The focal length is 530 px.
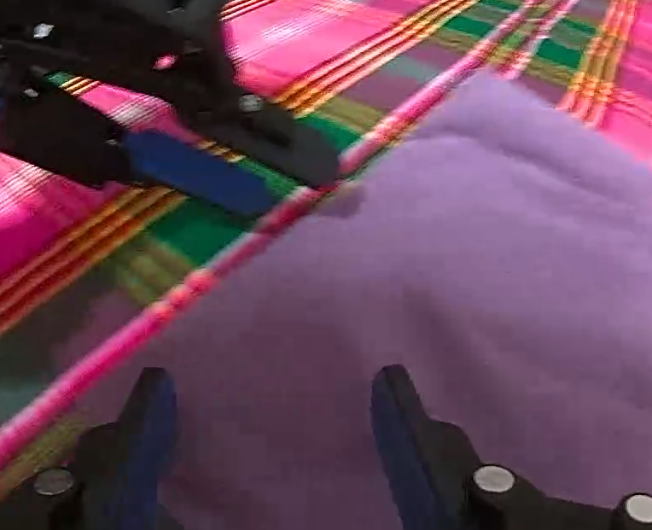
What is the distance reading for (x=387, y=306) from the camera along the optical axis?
0.160m

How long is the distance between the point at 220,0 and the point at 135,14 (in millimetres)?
19

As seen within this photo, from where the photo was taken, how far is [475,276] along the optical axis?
0.165 meters

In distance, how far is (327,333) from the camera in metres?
0.155

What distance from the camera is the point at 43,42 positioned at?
11.0 cm

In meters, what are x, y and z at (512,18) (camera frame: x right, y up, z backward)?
(0.160, 0.202, -0.383)

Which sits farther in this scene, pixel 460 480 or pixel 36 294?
pixel 36 294

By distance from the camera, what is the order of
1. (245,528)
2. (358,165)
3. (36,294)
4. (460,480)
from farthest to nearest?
(358,165) → (36,294) → (245,528) → (460,480)

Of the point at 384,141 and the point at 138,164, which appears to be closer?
the point at 138,164

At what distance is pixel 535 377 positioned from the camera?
0.143 m

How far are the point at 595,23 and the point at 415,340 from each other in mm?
401

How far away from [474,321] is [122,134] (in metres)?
0.135

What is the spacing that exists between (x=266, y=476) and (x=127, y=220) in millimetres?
133

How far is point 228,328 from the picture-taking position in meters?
0.158

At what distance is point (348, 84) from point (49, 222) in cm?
18.3

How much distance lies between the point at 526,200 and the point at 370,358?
0.089 meters

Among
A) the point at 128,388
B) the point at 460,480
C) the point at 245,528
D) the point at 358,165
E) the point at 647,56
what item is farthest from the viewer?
the point at 647,56

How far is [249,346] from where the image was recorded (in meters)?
0.154

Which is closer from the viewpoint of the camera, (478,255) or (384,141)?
(478,255)

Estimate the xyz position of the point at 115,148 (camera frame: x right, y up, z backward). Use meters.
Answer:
(-0.076, 0.042, -0.176)

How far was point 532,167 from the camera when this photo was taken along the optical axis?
199 mm

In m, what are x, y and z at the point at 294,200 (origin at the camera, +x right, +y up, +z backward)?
(-0.013, 0.027, -0.217)

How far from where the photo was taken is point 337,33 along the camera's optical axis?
0.351 m
